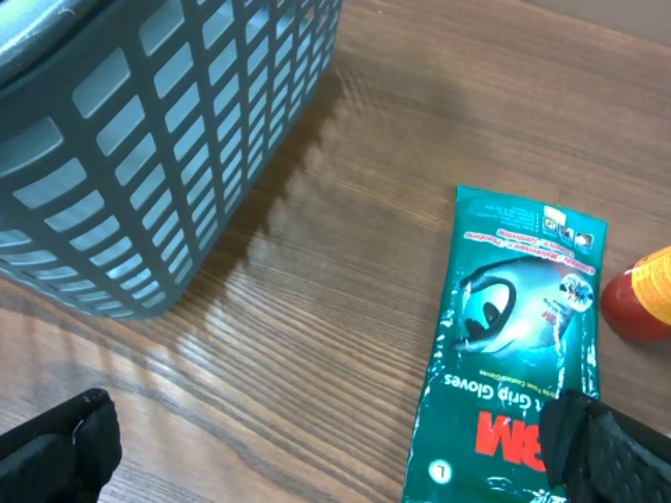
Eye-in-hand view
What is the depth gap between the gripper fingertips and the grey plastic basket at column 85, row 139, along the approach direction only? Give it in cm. 9.6 centimeters
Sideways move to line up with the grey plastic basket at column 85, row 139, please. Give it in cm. left: 9.1 centimeters
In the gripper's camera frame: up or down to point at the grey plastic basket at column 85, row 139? up
